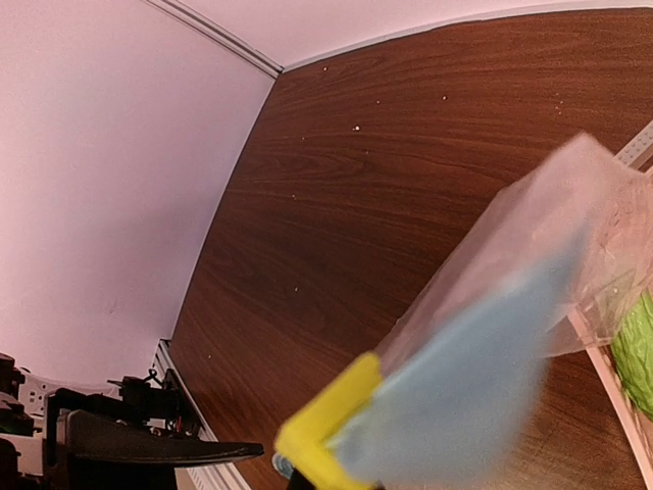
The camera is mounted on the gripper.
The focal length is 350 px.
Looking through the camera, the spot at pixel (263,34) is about 65 centimetres away.
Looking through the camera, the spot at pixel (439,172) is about 35 centimetres away.
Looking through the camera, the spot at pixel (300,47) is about 66 centimetres away.
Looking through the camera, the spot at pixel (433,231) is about 33 centimetres away.
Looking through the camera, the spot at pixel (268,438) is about 40 centimetres away.
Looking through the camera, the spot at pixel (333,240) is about 43 centimetres away.
